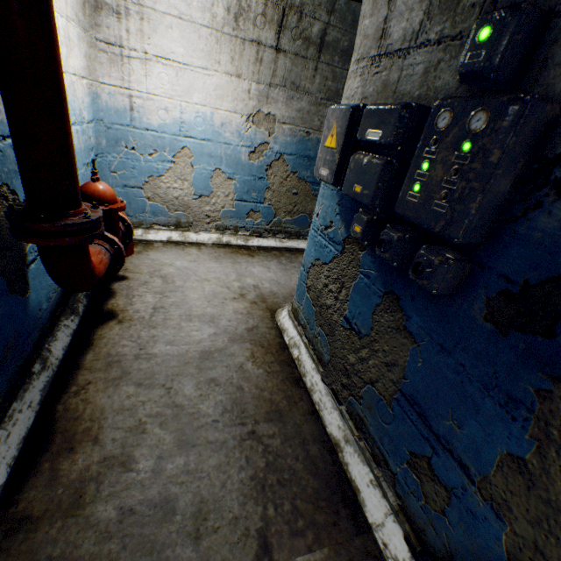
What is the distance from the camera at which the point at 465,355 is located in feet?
3.19

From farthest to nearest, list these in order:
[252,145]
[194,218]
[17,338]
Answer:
1. [194,218]
2. [252,145]
3. [17,338]

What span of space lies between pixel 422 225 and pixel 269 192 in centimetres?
306

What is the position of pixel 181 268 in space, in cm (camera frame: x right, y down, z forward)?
(-110, -13, 310)

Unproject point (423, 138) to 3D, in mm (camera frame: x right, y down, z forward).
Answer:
(482, -476, 943)

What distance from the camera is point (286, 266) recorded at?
3.67 m

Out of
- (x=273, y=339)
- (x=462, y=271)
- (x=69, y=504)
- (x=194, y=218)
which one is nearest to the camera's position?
(x=462, y=271)

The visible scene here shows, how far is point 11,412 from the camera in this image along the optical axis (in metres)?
1.34

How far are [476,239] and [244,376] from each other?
1590 millimetres

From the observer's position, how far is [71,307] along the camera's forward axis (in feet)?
6.79

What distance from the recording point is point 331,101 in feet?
11.3

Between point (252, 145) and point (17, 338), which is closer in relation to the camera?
point (17, 338)

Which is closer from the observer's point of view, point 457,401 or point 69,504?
point 457,401

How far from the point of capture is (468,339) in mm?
964

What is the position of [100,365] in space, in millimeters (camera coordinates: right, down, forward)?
(-1161, 551, 1809)

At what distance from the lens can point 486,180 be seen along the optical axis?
2.58ft

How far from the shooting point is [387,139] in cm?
110

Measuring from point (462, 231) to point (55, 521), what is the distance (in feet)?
6.10

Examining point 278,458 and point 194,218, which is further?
point 194,218

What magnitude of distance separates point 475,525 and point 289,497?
2.54 feet

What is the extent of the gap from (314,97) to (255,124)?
0.78m

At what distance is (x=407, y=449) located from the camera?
1212 millimetres

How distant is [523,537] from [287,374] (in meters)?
1.39
